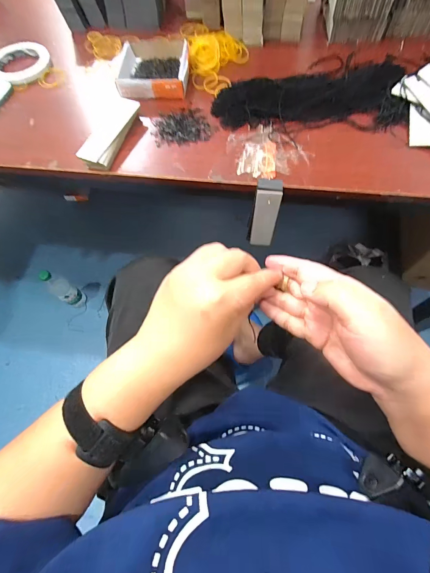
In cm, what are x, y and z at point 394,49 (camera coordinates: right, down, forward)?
(31.3, -41.2, 51.7)

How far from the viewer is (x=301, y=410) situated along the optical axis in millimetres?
376

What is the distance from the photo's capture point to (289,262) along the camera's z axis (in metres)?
0.261

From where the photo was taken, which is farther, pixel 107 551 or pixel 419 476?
pixel 419 476

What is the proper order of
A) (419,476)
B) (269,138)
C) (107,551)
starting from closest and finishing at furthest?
1. (107,551)
2. (419,476)
3. (269,138)

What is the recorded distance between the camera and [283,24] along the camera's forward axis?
519 mm

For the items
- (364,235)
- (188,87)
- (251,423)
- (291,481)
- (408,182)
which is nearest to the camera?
(291,481)

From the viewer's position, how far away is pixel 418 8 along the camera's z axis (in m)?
0.492

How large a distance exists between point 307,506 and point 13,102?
68.0cm

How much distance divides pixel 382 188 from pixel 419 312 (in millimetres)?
561

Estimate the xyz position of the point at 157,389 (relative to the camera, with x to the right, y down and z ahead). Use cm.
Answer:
(-4.5, 8.2, 23.6)

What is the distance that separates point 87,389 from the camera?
9.64 inches

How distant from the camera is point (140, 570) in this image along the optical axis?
153mm

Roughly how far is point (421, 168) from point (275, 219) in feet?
0.663

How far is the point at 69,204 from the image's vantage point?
1372 millimetres

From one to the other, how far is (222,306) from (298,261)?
8.5cm

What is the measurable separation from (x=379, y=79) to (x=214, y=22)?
0.335m

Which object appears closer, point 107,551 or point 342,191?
point 107,551

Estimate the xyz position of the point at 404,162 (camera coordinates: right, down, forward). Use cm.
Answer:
(25.9, -16.9, 40.5)

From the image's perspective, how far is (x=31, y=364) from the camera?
1.147 m

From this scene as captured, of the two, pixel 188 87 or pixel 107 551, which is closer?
pixel 107 551

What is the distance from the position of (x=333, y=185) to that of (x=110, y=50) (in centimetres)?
50.2

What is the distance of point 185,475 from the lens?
10.61 inches
